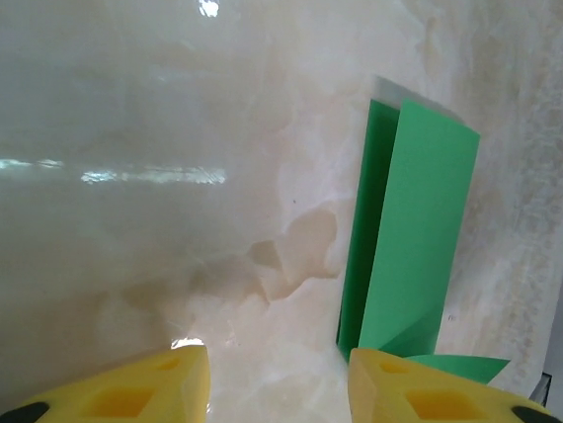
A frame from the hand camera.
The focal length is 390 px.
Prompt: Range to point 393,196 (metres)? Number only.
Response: 0.147

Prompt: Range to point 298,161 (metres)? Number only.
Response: 0.118

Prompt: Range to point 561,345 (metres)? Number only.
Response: 0.645

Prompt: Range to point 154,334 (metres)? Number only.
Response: 0.092

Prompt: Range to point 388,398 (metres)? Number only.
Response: 0.066

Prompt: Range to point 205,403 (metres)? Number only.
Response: 0.092

